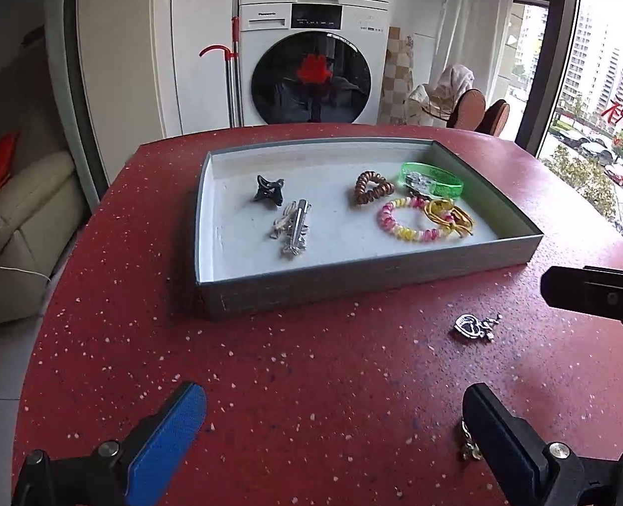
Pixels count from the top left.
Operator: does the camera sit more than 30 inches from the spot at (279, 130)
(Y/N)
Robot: N
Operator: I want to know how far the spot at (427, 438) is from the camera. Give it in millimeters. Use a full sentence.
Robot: Along the camera's viewing axis, the spot at (427, 438) is 137 millimeters out.
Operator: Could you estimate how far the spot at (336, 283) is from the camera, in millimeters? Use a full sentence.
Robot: The camera is separated from the spot at (336, 283) by 199 millimeters.
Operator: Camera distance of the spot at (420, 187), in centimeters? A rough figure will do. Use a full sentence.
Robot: The distance from the camera to the spot at (420, 187) is 30 centimeters.
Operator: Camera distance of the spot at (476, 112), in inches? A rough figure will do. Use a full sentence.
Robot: Looking through the camera, the spot at (476, 112) is about 34 inches away.
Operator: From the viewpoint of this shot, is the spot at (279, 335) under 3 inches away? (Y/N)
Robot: N
